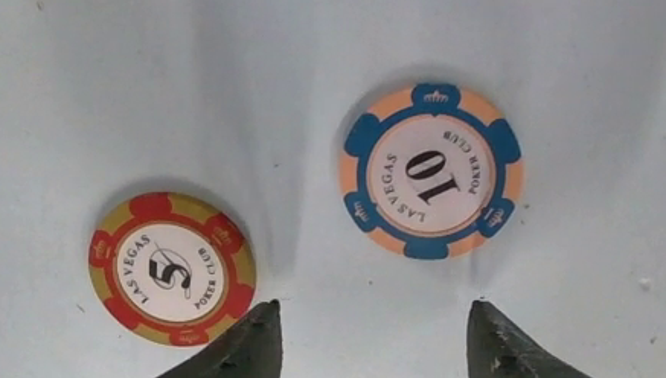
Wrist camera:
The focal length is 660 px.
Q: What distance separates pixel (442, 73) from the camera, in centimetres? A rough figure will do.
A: About 14 centimetres
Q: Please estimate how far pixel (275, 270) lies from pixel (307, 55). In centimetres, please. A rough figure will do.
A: About 5 centimetres
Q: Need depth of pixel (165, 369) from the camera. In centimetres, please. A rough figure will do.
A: About 17 centimetres
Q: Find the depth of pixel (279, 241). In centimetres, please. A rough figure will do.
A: About 16 centimetres
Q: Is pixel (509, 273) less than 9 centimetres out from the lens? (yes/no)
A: No
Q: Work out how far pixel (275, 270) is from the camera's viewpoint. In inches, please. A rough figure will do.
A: About 6 inches
